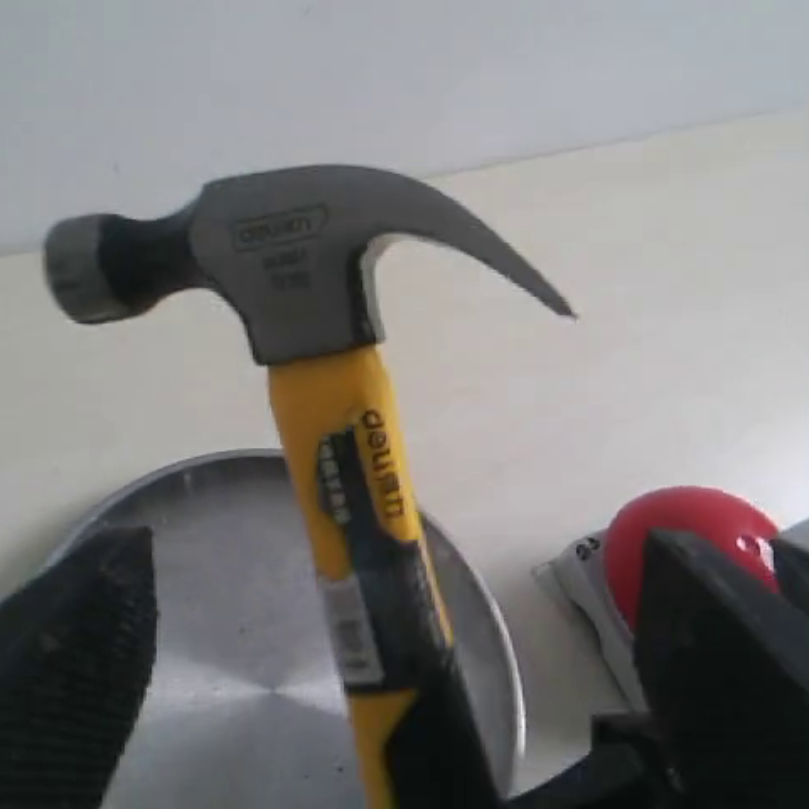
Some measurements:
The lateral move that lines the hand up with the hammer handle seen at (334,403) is 1.3 centimeters to the left.
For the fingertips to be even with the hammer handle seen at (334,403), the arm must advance 4.4 centimeters.
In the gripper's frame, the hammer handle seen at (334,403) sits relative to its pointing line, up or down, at 1.0 centimeters up.
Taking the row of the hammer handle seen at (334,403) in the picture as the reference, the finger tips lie below it.
